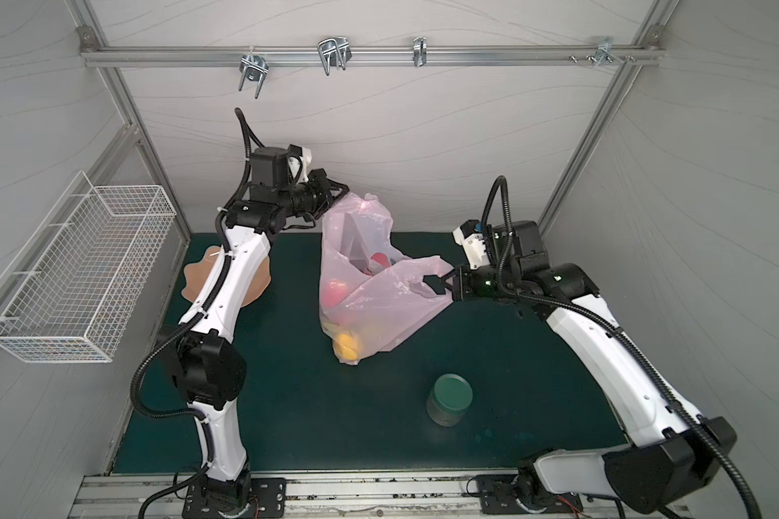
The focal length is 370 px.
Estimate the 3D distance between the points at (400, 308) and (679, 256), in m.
0.57
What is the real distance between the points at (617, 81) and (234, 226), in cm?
95.4
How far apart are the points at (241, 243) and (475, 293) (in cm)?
41.4
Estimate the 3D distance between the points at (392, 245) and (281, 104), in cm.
45.4
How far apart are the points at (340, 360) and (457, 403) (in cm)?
29.3
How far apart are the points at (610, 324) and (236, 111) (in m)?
0.65
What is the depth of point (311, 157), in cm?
75.7
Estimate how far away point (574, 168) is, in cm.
106.4
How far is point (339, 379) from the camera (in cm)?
92.0
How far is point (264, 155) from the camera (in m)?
0.61
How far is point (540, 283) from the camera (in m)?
0.52
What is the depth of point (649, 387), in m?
0.43
